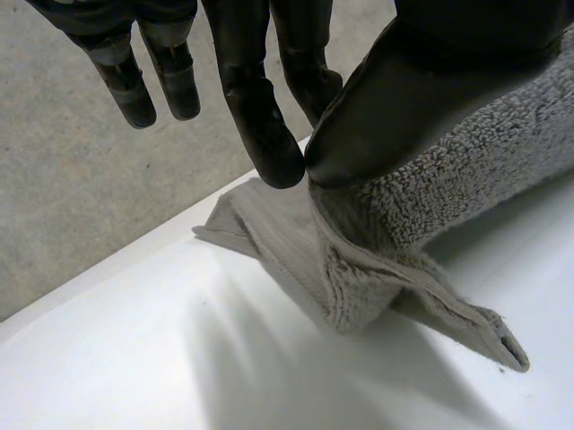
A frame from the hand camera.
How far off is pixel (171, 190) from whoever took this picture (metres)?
0.631 m
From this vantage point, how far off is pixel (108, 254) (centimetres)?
60.5 cm
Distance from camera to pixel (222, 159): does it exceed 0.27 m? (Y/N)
Y
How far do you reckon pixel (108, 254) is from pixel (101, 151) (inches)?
6.9 in
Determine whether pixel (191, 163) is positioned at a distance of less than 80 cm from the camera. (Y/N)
Y
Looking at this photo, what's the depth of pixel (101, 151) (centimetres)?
57.4 cm
